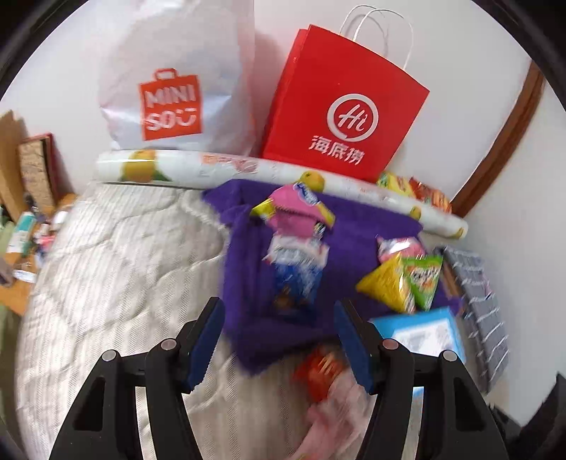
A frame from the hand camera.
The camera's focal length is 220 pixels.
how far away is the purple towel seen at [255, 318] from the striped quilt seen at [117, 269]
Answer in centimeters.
16.2

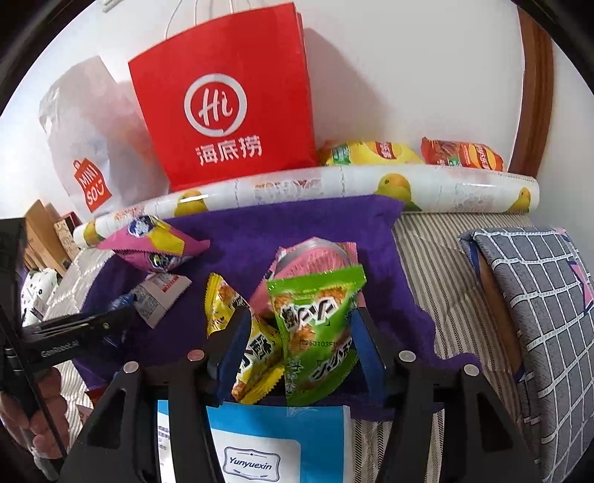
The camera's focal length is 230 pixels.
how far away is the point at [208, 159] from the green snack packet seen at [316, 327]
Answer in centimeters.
26.5

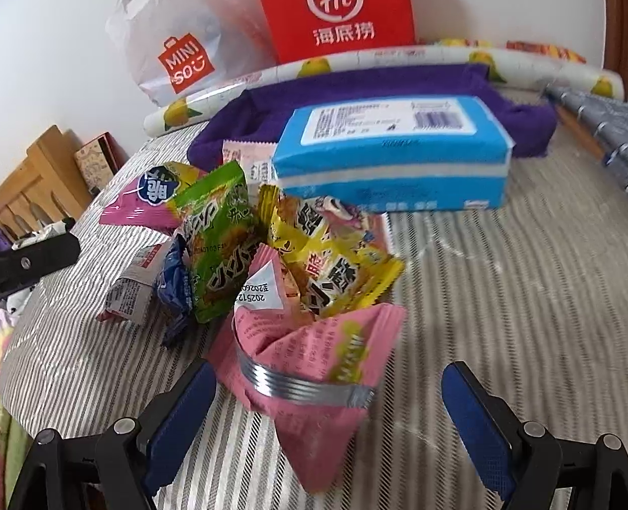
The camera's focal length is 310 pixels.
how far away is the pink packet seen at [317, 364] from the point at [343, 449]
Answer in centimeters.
4.0

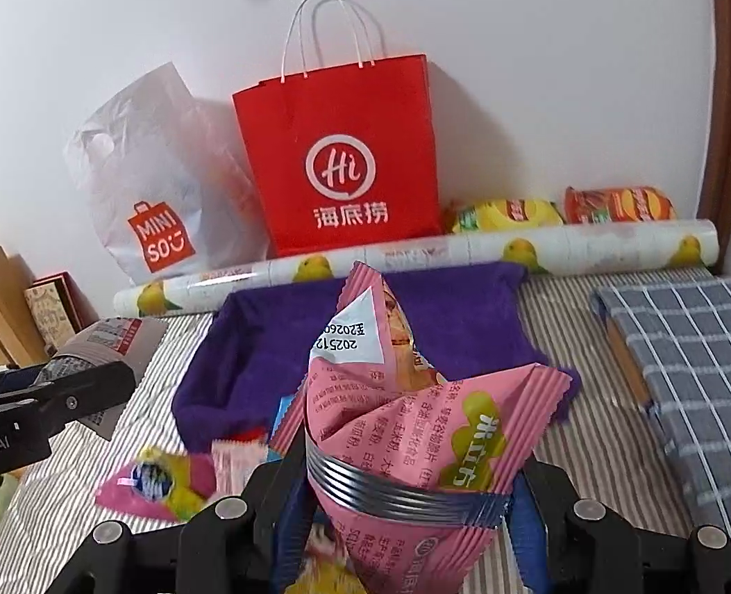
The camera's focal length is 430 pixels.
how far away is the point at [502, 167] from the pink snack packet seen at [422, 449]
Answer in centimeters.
58.8

